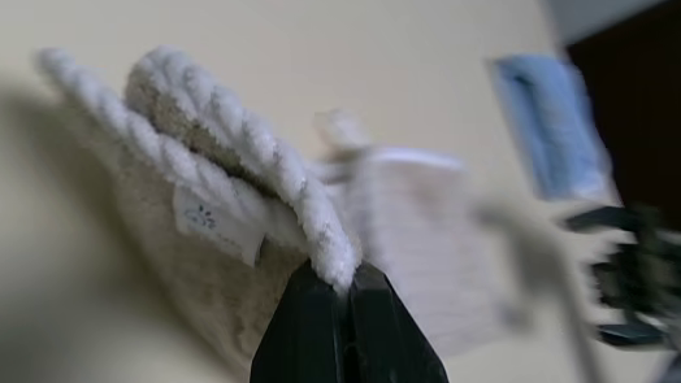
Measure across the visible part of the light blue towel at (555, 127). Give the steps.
Actual span ≈ 16.4 cm
Opposite edges: (531, 55), (579, 198)
Span in pixels = √((579 - 531)² + (198 - 55)²) = 151 px
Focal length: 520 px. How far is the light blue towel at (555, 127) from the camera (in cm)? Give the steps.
Depth = focal length · actual span / span in pixels = 520 · 16.4 / 151 = 56.5 cm
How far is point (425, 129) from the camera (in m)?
0.42
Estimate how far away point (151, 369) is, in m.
0.21
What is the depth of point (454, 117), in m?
0.46
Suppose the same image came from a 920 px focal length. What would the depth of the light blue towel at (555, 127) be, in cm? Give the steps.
Depth = focal length · actual span / span in pixels = 920 · 16.4 / 151 = 99.9 cm
